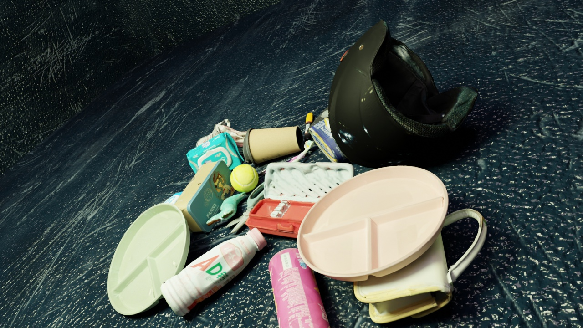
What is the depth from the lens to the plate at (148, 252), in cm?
84.4
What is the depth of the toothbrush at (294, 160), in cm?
93.9
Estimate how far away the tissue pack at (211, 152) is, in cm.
109.5
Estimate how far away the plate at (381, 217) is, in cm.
61.4
